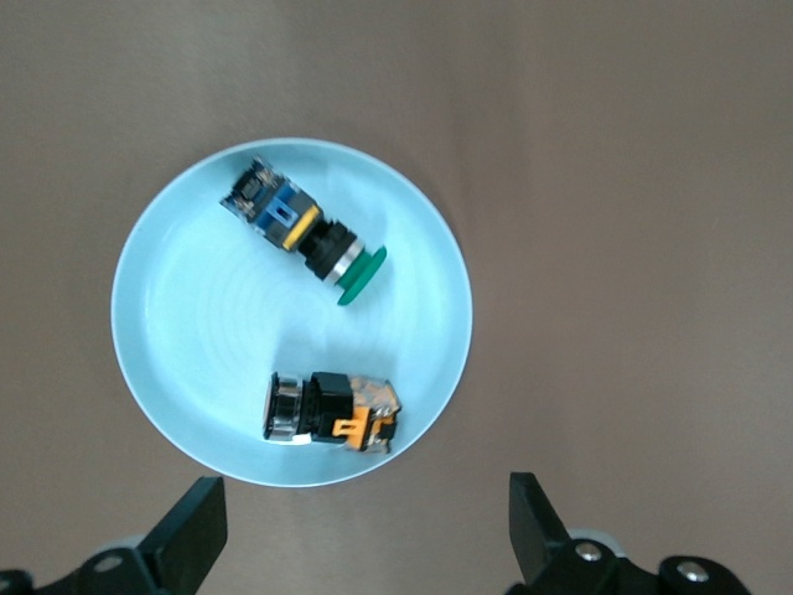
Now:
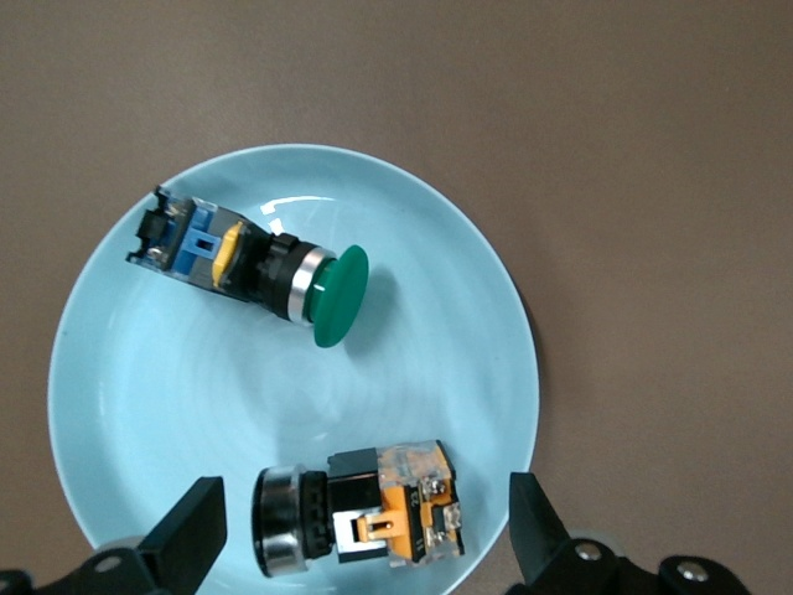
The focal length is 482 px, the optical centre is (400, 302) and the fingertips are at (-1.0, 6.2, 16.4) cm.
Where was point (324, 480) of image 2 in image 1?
[318, 390]
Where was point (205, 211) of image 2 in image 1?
[289, 188]
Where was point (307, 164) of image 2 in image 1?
[362, 167]
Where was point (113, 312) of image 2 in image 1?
[174, 222]
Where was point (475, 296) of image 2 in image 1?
[442, 298]
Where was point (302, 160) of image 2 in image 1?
[360, 165]
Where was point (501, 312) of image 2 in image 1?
[455, 315]
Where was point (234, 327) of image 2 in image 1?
[267, 263]
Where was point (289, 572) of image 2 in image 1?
[280, 439]
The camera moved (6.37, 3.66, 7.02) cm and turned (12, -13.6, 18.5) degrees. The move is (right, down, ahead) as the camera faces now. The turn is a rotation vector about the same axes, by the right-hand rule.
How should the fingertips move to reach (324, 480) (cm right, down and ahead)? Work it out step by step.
In image 1: (318, 390)
Lens distortion: small
Without the rotation = (318, 390) rotated by (-12, 13.6, -18.5) degrees = (481, 503)
Disparity in x = 481 − 324 = 157 px
Pixels from centre = 481 − 400 = 81 px
Depth = (focal length × move right − pixels from centre × move ahead) / disparity = (482 × 6.37 − 81 × 7.02) / 157 = (3070.34 − 568.62) / 157 = 2501.72 / 157 = 15.9 cm
Right of the camera = (x − centre x) × depth / focal length = (324 − 400) × 15.9 / 482 = -2.5 cm
Down from the camera = (y − centre y) × depth / focal length = (480 − 302) × 15.9 / 482 = 5.9 cm
From the fingertips = (right, down, depth) − fingertips = (-2.5, 5.9, 15.9) − (-1.0, 6.2, 16.4) = (-1.5, -0.3, -0.5) cm
Between the fingers? yes
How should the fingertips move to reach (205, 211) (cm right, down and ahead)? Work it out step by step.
In image 1: (289, 188)
Lens distortion: small
Without the rotation = (289, 188) rotated by (-12, 13.6, -18.5) degrees = (392, 312)
Disparity in x = 392 − 205 = 187 px
Pixels from centre = 392 − 400 = -8 px
Depth = (focal length × move right − pixels from centre × move ahead) / disparity = (482 × 6.37 − (-8) × 7.02) / 187 = (3070.34 − (-56.16)) / 187 = 3126.5 / 187 = 16.7 cm
Right of the camera = (x − centre x) × depth / focal length = (205 − 400) × 16.7 / 482 = -6.8 cm
Down from the camera = (y − centre y) × depth / focal length = (211 − 302) × 16.7 / 482 = -3.2 cm
From the fingertips = (right, down, depth) − fingertips = (-6.8, -3.2, 16.7) − (-1.0, 6.2, 16.4) = (-5.8, -9.4, 0.3) cm
Between the fingers? no
